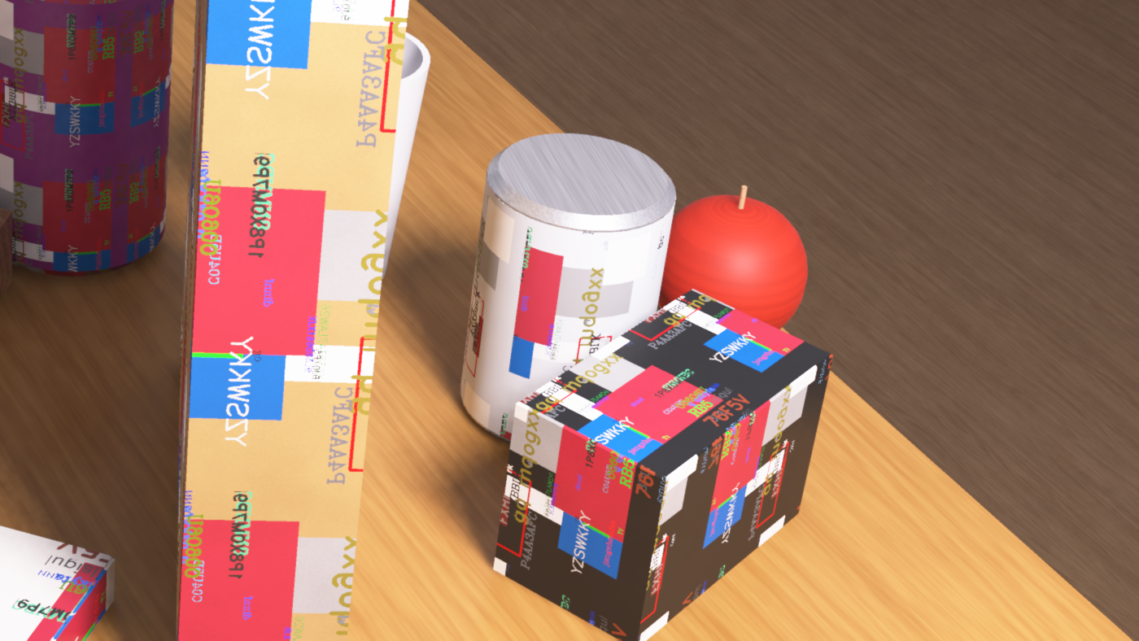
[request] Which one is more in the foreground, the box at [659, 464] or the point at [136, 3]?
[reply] The box at [659, 464].
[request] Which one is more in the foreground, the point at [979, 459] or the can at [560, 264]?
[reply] The can at [560, 264].
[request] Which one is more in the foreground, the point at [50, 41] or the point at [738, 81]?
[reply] The point at [50, 41].
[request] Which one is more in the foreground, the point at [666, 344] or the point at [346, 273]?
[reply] The point at [346, 273].
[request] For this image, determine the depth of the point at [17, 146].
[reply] 962 millimetres.
